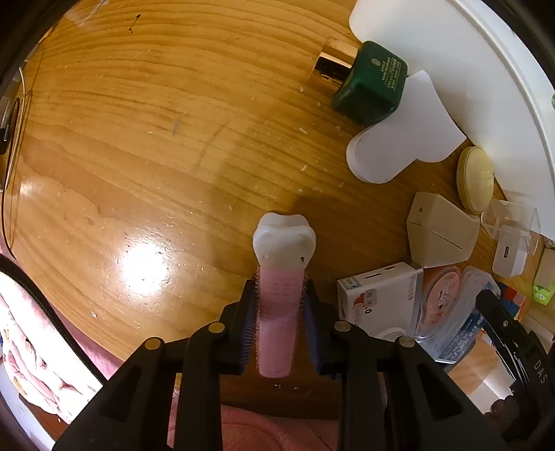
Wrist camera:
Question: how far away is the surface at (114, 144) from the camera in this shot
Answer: Depth: 0.084 m.

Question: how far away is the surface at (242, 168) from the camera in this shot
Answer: Depth: 0.098 m.

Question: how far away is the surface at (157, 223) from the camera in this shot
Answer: Depth: 0.100 m.

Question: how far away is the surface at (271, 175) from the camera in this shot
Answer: Depth: 0.100 m.

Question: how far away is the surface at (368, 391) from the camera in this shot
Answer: Depth: 0.044 m.

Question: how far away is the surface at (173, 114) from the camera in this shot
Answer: Depth: 0.086 m.

